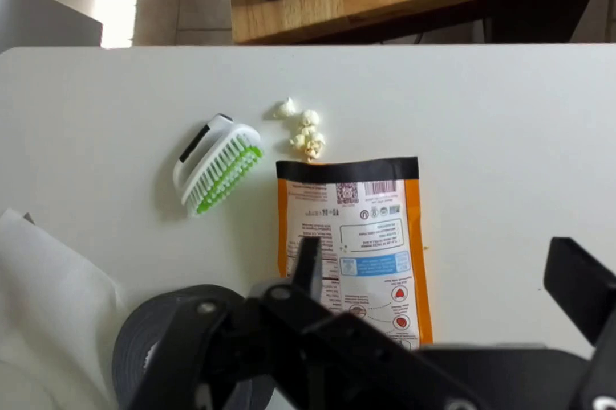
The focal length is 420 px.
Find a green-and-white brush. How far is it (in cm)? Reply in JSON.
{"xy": [219, 164], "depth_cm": 39.4}
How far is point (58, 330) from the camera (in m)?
0.471
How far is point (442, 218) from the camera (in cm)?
36.5
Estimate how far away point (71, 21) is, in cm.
131.9
